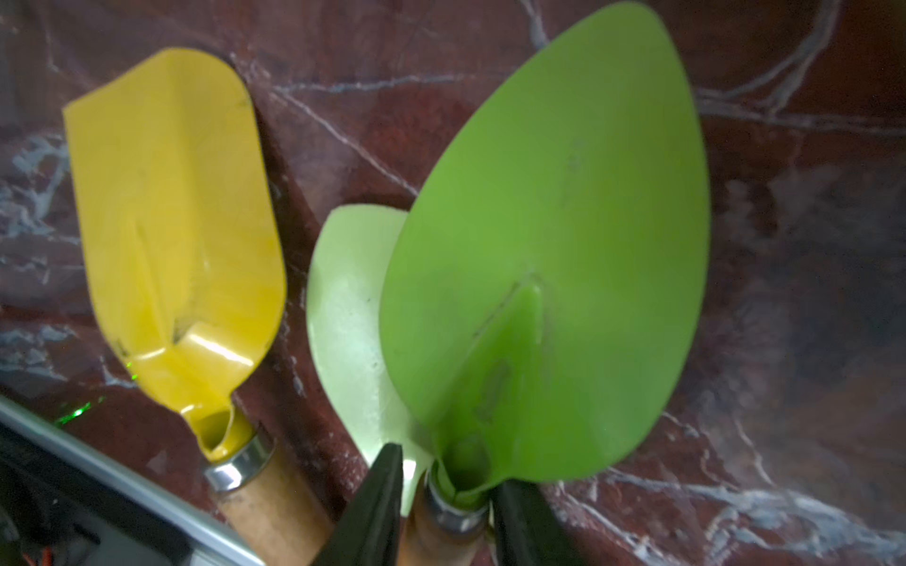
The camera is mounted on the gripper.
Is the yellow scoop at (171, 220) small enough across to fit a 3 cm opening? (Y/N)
N
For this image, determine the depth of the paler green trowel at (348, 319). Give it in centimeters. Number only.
10
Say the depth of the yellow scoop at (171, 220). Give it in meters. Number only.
0.08
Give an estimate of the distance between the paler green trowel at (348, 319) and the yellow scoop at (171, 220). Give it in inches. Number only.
2
